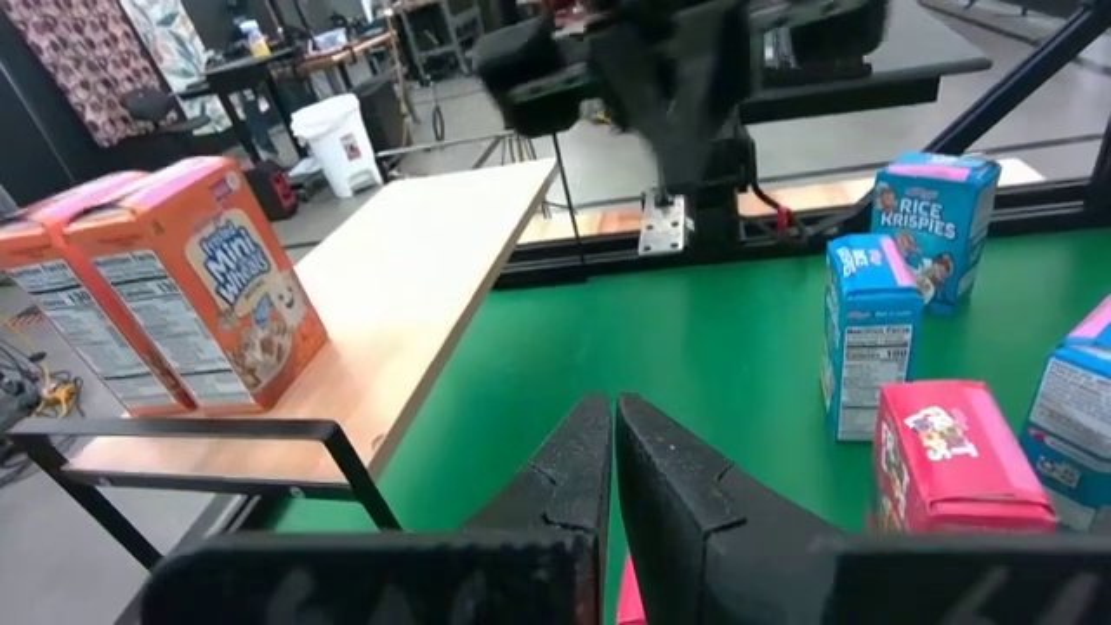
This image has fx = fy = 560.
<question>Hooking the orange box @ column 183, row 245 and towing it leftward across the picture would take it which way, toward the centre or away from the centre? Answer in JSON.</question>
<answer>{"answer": "away from the centre"}</answer>
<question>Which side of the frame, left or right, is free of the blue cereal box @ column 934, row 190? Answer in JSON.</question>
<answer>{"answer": "left"}</answer>
